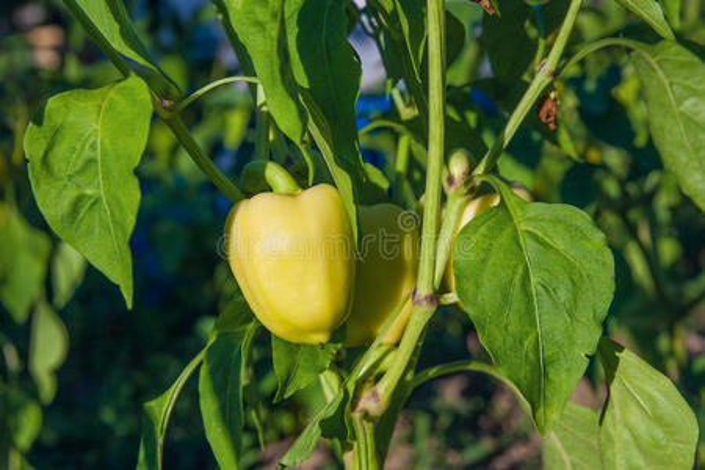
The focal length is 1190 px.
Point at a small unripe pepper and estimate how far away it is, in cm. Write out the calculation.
Pixel: (293, 260)
Endpoints: (276, 193), (314, 343)
Size in the image = sqrt((314 - 276)**2 + (343 - 193)**2) = 155 px
Real size ~ 8.5 cm
Depth = focal length * real size / size in the image = 1190 * 8.5 / 155 = 65.3 cm
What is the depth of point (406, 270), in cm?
69.3
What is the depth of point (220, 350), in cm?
71.4
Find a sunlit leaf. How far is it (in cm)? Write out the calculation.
Pixel: (93, 171)
Endpoints: (90, 90), (129, 306)
Size in the image = sqrt((129 - 90)**2 + (306 - 90)**2) = 219 px
Real size ~ 11.4 cm
Depth = focal length * real size / size in the image = 1190 * 11.4 / 219 = 61.9 cm
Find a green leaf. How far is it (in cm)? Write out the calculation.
Pixel: (535, 293)
Endpoints: (503, 184), (556, 419)
Size in the image = sqrt((556 - 503)**2 + (419 - 184)**2) = 241 px
Real size ~ 12.5 cm
Depth = focal length * real size / size in the image = 1190 * 12.5 / 241 = 61.7 cm
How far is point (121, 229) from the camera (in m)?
0.602
